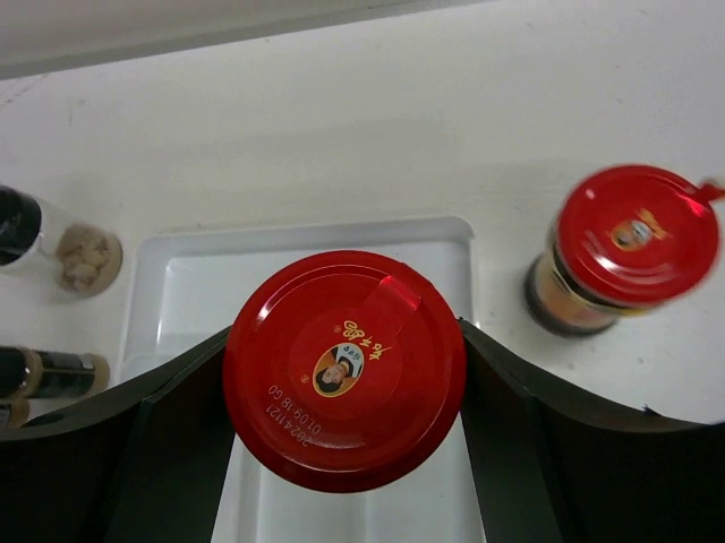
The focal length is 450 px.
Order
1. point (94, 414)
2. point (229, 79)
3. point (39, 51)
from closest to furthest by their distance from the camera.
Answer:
1. point (94, 414)
2. point (229, 79)
3. point (39, 51)

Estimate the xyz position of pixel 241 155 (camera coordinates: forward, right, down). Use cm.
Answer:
(41.2, -11.4, -11.1)

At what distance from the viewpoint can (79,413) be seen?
77 mm

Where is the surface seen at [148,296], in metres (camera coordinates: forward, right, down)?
(0.368, -0.179, 0.018)

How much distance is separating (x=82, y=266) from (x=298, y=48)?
28.4 centimetres

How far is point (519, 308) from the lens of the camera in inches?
12.83

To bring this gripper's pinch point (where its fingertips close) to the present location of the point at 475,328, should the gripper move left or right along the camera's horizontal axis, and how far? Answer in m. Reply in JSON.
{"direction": "right", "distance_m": 0.038}

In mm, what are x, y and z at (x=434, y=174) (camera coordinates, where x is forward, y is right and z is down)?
(367, 58, -83)

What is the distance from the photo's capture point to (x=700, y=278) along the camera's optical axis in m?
0.184

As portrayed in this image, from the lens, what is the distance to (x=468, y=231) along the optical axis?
0.313 m

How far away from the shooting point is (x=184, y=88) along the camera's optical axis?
1.474ft

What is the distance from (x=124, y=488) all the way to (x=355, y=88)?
1.293 feet

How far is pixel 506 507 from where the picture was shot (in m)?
0.094

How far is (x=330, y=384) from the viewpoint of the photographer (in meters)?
0.114

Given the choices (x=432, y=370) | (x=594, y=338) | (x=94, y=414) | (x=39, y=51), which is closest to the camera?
(x=94, y=414)

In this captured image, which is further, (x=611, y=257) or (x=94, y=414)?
(x=611, y=257)

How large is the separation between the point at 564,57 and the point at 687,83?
9.4 cm

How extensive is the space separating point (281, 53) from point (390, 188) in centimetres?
18.9

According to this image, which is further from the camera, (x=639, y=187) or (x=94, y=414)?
(x=639, y=187)

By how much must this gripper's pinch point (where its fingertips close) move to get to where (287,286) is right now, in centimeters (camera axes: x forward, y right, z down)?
(-2.4, -1.7, -1.6)

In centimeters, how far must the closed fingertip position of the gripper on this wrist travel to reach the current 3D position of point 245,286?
24.3

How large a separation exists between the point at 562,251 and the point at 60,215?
0.373 m

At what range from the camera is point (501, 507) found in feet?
0.322

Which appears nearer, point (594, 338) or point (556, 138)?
point (594, 338)

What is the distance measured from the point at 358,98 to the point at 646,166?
26.6cm

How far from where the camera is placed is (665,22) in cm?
36.2

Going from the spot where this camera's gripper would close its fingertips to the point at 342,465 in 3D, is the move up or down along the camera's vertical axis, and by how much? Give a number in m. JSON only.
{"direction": "down", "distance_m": 0.026}
